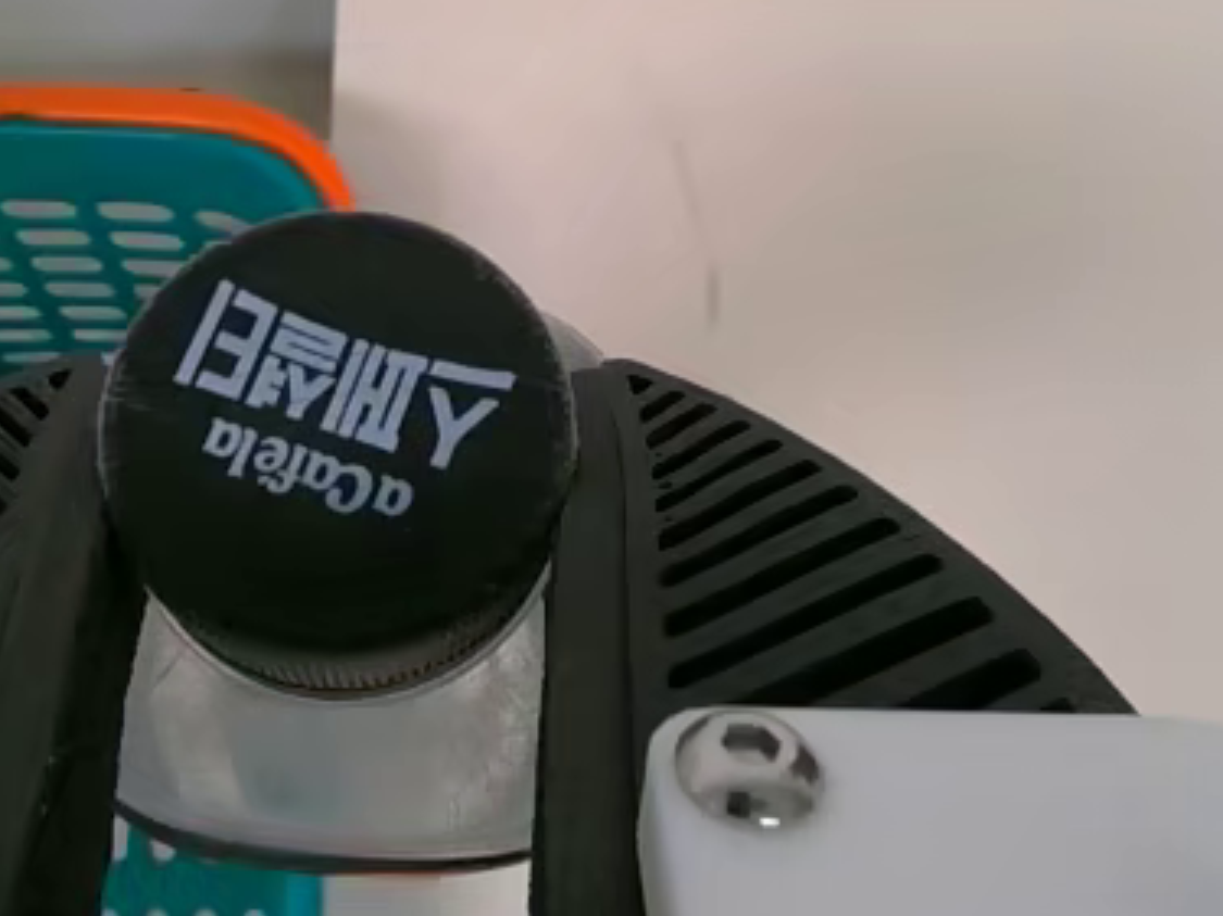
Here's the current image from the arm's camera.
- The black disc: how wide in inches? Digits only.
= 1.5
- Tell me the distance from the camera to the black disc. Answer in inches. Digits only.
= 4.1
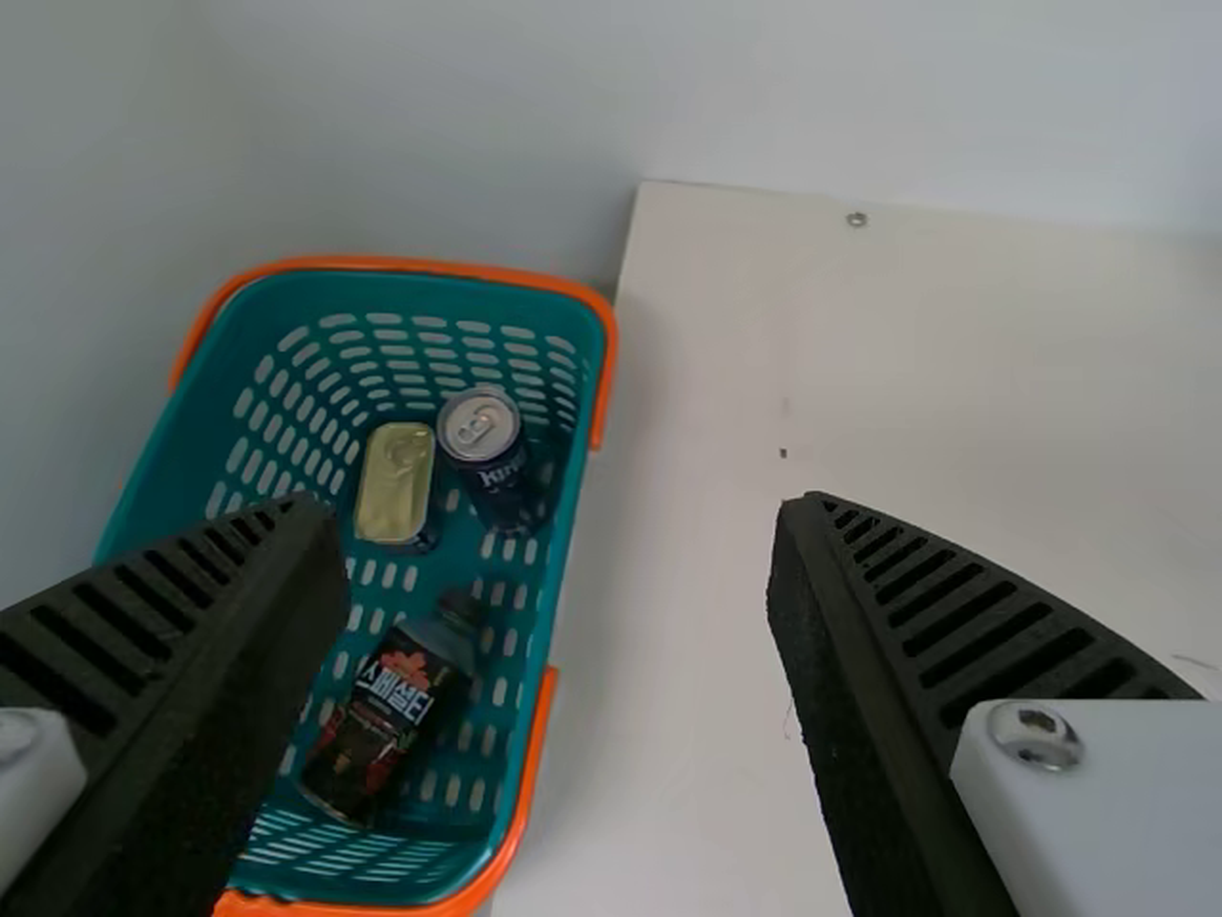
- The gold-lidded tin: how wide in inches? Digits only.
= 2.2
- Tell me the distance from the camera to the dark can at pixel 482,438. Answer in inches. Digits only.
= 19.1
